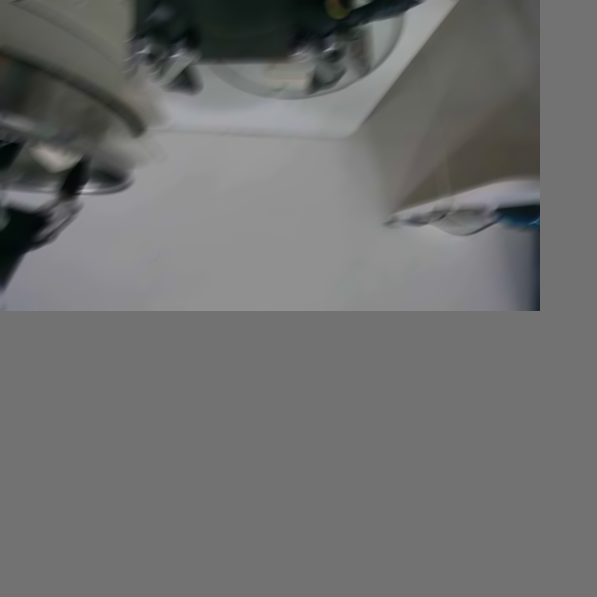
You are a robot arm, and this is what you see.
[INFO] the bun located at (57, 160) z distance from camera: 39 cm
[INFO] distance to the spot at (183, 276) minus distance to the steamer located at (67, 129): 36 cm
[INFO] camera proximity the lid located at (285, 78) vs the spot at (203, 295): the lid located at (285, 78)
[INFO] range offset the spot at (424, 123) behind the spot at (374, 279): 13 cm
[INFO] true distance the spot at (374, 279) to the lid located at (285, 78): 52 cm
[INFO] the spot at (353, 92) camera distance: 54 cm
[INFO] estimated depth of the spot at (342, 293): 62 cm
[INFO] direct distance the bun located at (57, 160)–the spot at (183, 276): 37 cm
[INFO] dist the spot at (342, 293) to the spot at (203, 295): 31 cm
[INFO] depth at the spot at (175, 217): 66 cm
